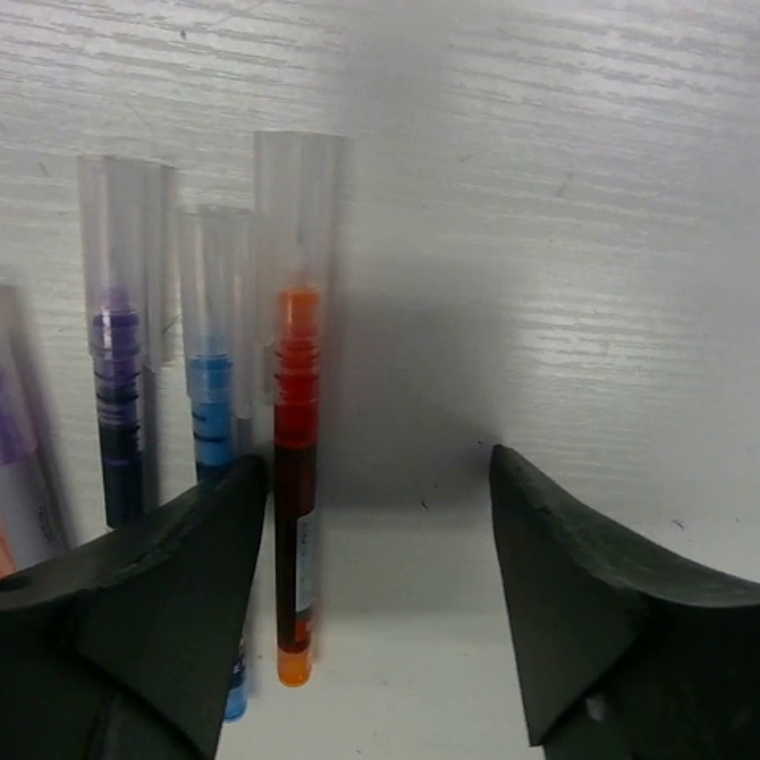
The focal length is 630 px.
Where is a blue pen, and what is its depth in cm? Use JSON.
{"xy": [211, 233], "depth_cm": 12.6}
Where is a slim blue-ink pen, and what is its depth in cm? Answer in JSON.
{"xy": [122, 190], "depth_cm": 12.1}
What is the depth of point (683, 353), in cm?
14.0
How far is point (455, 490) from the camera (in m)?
0.153
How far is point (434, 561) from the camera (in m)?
0.162
